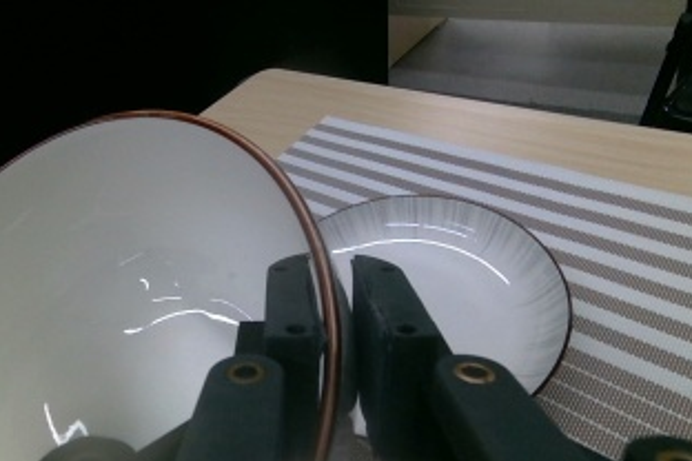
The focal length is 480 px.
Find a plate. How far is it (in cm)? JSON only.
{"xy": [482, 271], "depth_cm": 30.9}
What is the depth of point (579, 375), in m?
0.260
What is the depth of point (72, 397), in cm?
17.9
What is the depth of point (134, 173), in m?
0.175
